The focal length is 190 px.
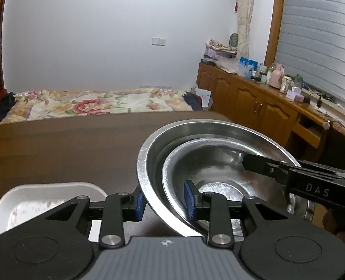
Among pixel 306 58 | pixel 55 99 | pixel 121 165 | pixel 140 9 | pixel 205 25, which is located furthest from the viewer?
pixel 205 25

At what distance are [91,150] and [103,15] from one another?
190.3cm

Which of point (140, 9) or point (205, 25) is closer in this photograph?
point (140, 9)

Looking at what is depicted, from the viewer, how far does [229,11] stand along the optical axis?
6.320ft

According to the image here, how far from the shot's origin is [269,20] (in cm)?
148.6

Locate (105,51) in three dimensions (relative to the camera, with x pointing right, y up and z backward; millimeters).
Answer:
(-714, 953, -1761)

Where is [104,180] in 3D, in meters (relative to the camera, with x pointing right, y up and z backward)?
(-0.098, -0.058, -0.253)

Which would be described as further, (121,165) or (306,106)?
(306,106)

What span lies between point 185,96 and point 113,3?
1.306m

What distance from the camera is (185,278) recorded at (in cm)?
4.3

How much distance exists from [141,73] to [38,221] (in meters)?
2.150

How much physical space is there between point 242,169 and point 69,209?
184 millimetres

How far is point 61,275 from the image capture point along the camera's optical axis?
0.036 m

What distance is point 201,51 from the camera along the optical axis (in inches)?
83.80

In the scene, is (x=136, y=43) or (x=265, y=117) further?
(x=136, y=43)

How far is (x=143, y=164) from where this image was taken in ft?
0.485

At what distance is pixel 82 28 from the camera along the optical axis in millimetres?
1533

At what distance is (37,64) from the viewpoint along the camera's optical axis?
1.514 meters

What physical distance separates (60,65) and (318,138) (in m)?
2.386

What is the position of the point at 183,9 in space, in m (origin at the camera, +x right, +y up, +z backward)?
(0.130, 1.513, -1.780)

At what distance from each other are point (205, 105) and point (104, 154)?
1865 millimetres

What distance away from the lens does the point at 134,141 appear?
356 millimetres

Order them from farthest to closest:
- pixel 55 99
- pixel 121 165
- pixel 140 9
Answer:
pixel 140 9, pixel 55 99, pixel 121 165
